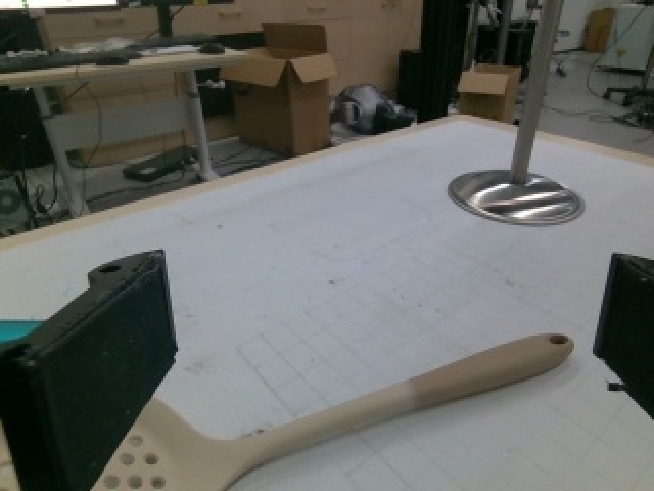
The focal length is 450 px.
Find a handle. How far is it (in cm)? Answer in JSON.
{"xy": [518, 361], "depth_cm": 27.1}
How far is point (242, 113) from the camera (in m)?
2.619
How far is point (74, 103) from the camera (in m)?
2.146
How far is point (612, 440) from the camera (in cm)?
24.0
